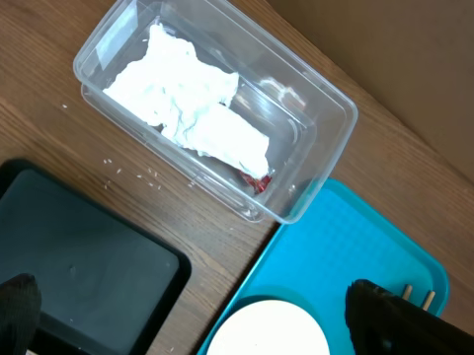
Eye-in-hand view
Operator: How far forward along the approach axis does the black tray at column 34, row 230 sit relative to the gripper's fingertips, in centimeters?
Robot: 27.2 cm
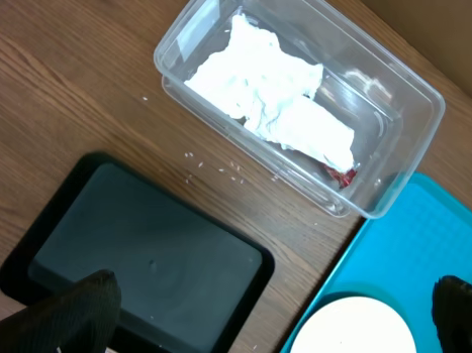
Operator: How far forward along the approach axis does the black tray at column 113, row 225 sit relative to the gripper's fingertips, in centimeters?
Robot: 27.0 cm
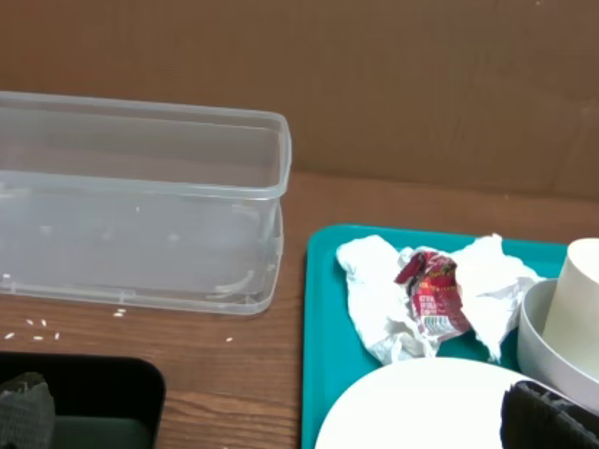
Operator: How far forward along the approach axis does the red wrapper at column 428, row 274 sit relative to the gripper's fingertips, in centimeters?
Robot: 24.3 cm
